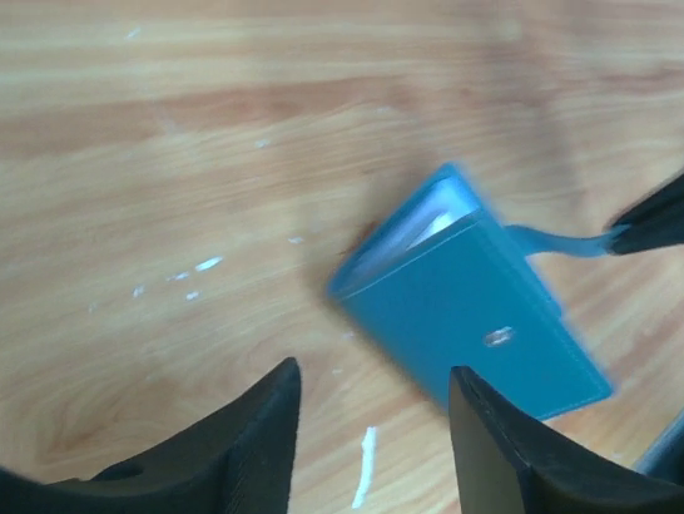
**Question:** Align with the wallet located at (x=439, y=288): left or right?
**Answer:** Right, judging by the image.

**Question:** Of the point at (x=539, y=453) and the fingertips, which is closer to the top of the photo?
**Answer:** The fingertips are closer to the top edge than the point at (x=539, y=453).

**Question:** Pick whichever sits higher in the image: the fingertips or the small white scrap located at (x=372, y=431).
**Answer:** In the image, the fingertips appear higher than the small white scrap located at (x=372, y=431).

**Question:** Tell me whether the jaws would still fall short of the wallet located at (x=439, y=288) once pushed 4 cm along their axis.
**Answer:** Yes

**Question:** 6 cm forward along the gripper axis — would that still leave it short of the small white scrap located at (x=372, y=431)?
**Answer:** No

